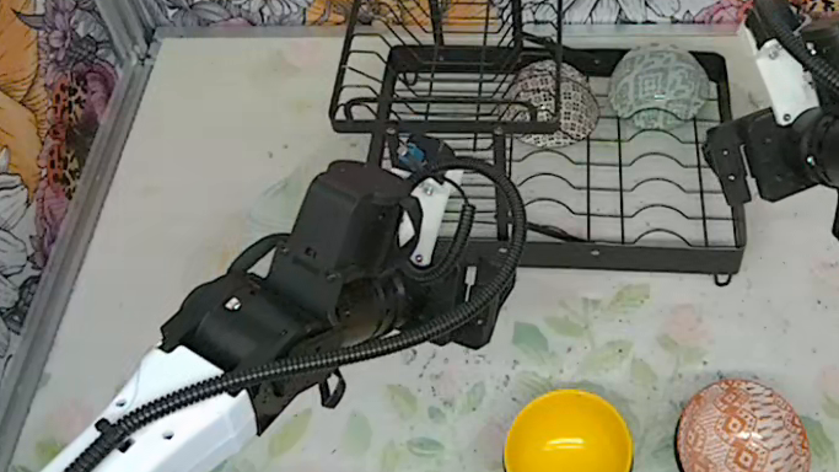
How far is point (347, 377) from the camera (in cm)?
63.1
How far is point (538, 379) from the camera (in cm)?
92.7
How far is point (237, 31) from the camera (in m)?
1.281
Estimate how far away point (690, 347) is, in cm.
95.3
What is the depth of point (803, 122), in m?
0.700
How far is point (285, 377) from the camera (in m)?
0.534
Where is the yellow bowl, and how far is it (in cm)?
(569, 455), 84.0 cm
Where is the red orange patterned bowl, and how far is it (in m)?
(742, 449), 0.860 m
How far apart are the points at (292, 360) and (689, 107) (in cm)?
68.5
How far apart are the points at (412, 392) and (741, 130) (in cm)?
43.4
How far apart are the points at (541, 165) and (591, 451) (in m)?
0.356
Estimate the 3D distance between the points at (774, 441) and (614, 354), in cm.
17.5
